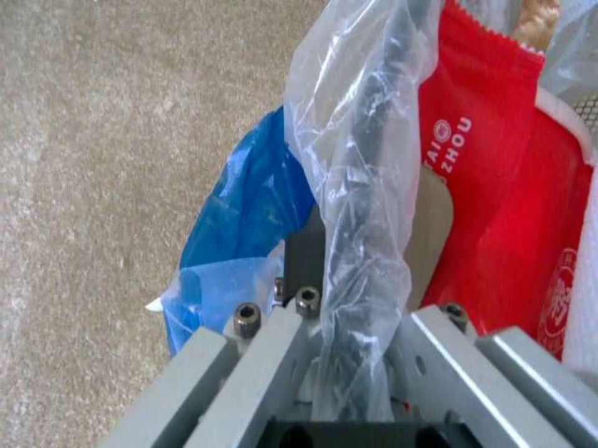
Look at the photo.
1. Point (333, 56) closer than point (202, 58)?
Yes.
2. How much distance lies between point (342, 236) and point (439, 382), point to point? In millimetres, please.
42 millimetres.
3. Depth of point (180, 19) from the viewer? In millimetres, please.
404 millimetres.
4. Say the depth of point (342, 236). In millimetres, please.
102 millimetres.
